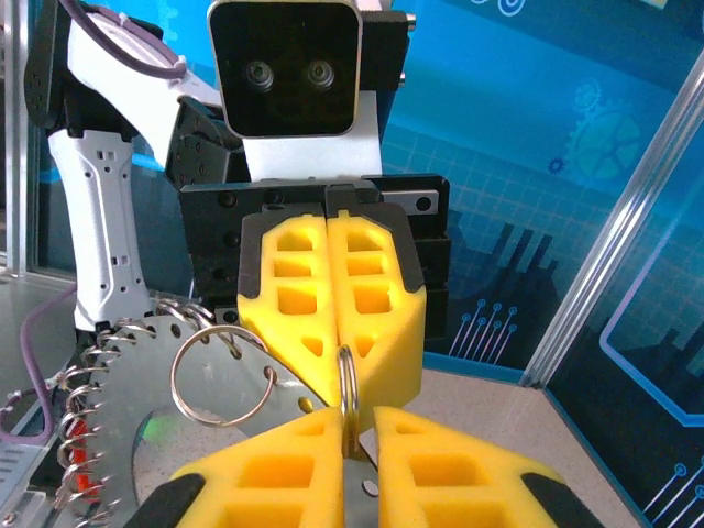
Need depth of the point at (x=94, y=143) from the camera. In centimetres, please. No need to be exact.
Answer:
Estimated at 40 cm.
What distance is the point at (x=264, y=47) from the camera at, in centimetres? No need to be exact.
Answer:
12 cm.
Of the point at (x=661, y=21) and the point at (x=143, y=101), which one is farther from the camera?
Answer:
Farther: the point at (x=661, y=21)
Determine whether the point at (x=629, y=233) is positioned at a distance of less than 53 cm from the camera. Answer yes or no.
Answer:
no
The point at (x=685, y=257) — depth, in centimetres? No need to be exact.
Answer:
Approximately 70 cm.
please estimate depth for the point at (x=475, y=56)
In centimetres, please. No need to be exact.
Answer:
Close to 69 cm.
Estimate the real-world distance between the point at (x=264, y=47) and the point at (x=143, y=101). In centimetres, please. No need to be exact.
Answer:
My estimate is 25 cm.
